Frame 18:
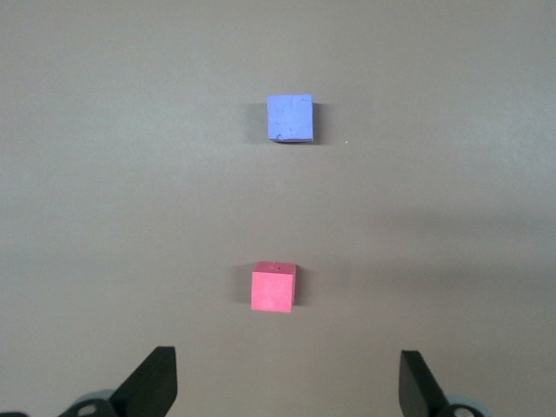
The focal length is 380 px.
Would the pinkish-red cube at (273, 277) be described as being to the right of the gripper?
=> No
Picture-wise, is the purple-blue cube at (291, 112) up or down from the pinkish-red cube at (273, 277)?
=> Up
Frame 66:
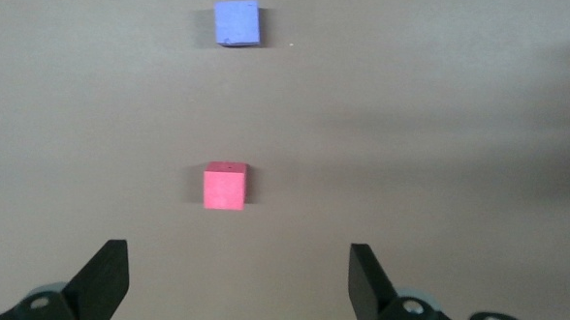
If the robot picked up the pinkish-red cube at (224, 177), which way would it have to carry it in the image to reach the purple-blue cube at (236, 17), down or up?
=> Up
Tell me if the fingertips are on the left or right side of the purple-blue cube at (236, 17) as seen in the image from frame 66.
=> Right
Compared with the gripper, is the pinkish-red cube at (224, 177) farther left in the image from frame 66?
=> Yes
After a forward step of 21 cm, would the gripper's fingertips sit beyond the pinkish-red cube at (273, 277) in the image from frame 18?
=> No
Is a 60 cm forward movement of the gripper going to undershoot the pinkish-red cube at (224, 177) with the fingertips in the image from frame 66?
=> No
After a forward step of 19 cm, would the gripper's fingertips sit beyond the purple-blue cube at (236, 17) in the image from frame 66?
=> No
